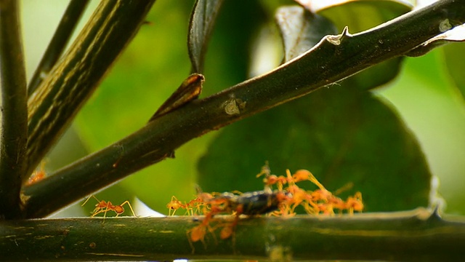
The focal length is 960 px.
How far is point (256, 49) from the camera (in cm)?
23.5
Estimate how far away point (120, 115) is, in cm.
22.3
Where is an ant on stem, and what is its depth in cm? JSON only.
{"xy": [107, 207], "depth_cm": 15.5}
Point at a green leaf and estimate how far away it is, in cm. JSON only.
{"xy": [325, 150], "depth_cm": 20.5}
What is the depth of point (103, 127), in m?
0.224
